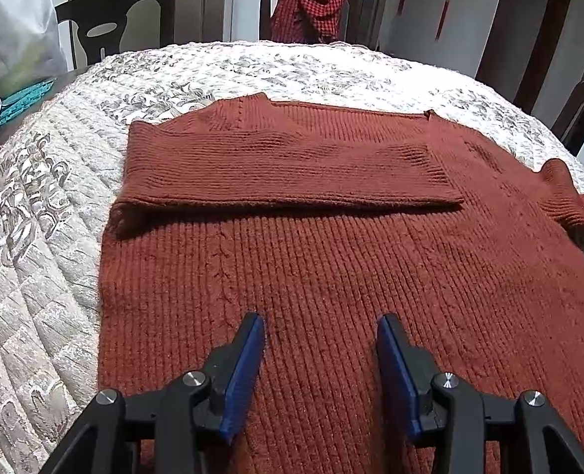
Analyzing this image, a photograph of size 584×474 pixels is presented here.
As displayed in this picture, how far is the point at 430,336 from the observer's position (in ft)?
0.399

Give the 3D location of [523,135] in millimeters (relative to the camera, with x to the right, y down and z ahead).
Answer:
(355, -162, 357)

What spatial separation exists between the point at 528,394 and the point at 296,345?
0.283ft

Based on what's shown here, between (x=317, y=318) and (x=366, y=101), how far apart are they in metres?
0.298

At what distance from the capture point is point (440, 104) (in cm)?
37.2

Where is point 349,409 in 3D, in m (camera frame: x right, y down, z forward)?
(0.020, 0.064, 0.099)

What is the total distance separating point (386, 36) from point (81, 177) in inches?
141.39

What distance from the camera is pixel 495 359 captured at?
0.111 m

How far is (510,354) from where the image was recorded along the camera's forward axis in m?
0.113

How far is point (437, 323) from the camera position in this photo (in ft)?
0.413

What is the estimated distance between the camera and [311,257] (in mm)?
150

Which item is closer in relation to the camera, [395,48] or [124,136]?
[124,136]

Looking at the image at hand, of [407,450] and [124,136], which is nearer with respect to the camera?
[407,450]

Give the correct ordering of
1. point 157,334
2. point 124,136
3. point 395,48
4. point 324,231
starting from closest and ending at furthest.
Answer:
point 157,334, point 324,231, point 124,136, point 395,48

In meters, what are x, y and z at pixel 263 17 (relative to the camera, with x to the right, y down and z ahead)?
(-0.128, -0.845, 0.956)

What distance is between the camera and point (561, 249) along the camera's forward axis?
167 millimetres

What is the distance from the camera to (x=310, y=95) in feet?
1.074

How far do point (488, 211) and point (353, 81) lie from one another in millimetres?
286

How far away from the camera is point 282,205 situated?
0.558ft

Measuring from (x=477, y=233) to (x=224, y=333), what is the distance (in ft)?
0.529

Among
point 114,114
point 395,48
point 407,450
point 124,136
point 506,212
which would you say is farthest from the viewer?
point 395,48

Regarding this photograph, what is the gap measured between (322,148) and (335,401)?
176 millimetres

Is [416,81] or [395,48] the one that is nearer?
[416,81]
